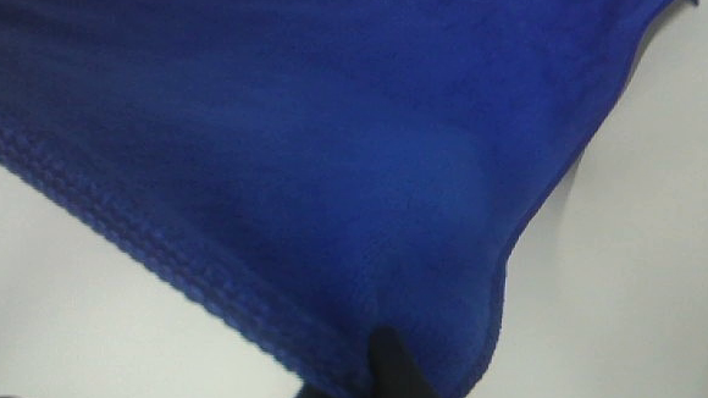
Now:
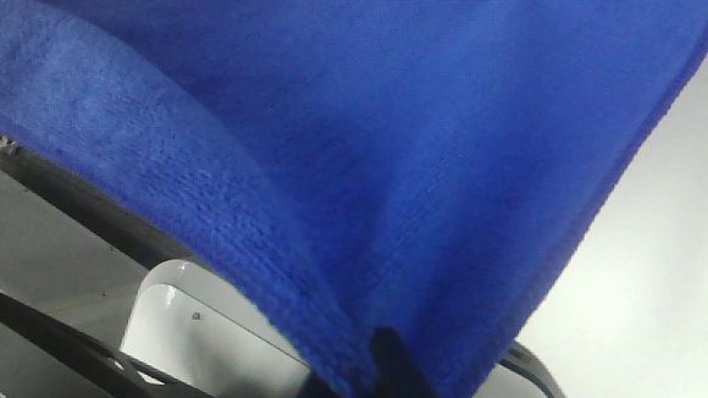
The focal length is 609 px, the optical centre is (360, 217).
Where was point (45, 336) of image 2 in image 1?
out of view
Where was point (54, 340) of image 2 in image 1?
out of view
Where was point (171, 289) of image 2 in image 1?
out of view
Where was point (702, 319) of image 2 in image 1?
out of view
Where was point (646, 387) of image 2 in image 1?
out of view
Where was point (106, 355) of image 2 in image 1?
out of view
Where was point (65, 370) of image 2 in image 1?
out of view
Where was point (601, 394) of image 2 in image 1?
out of view
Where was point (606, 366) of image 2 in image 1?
out of view
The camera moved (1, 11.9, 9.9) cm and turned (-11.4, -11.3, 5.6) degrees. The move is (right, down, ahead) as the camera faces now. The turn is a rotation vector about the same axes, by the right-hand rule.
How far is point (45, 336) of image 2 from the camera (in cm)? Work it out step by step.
Match in image 1: out of view, so can't triangulate
Depth ~ 54.9 cm
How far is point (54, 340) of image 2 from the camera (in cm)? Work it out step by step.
Match in image 1: out of view, so can't triangulate
Depth ~ 54.9 cm
